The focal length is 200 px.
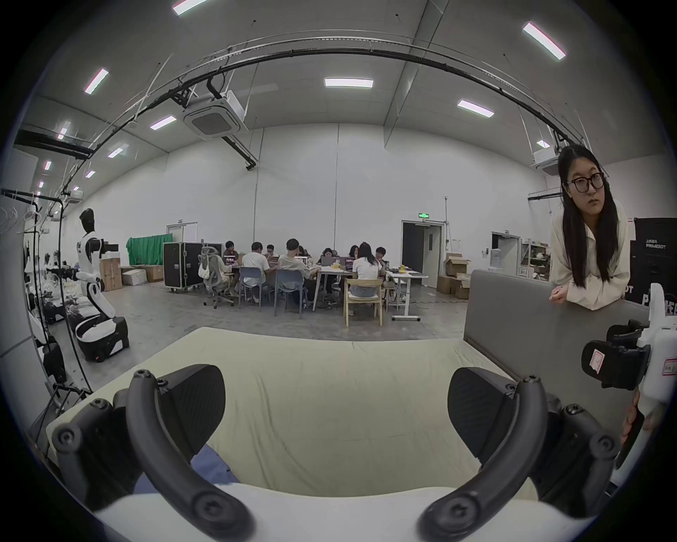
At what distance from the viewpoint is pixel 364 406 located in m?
0.660

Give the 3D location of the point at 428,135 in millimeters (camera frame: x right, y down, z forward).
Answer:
(2616, -4004, 4631)

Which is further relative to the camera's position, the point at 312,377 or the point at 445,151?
the point at 445,151

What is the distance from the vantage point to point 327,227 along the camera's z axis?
520.5cm

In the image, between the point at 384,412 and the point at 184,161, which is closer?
the point at 384,412

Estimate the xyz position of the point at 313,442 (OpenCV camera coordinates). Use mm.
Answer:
(-79, 535, 479)

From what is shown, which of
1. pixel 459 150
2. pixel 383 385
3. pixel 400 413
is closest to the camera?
pixel 400 413

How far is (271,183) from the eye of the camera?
196.41 inches

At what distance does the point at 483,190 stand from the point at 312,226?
17.276 ft

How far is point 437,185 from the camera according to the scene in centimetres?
490.5

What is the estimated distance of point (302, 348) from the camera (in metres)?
1.127

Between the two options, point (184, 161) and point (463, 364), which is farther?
point (184, 161)

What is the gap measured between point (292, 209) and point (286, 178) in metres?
0.904

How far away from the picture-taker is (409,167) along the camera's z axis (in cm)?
486.0

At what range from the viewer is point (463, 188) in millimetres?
4840

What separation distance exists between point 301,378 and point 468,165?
6721 millimetres

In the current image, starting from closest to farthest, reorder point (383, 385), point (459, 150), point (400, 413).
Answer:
point (400, 413) < point (383, 385) < point (459, 150)

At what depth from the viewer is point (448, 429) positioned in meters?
0.486

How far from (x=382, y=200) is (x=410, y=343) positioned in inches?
180.32

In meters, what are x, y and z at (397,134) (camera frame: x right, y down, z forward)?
(1.670, -3.891, 4.685)

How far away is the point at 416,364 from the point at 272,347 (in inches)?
32.93

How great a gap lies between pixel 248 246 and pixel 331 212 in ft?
8.309

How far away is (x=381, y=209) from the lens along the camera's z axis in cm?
509.7
